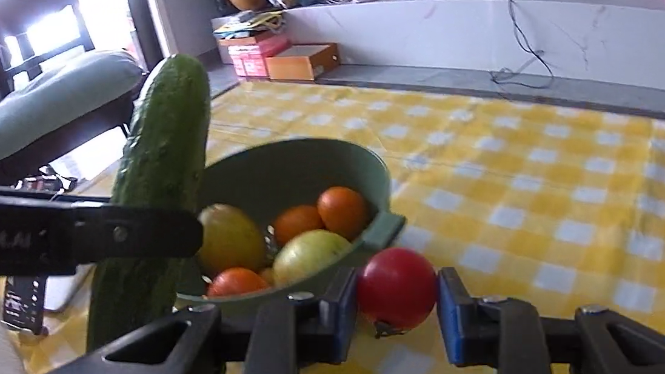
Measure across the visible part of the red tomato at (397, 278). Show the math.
Actual size ≈ 2.8 cm
Opposite edges: (397, 247), (397, 333)
Size in pixels = 333 − 247 = 86 px
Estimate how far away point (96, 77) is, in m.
0.81
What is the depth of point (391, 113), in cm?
60.6
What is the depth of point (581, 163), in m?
0.44
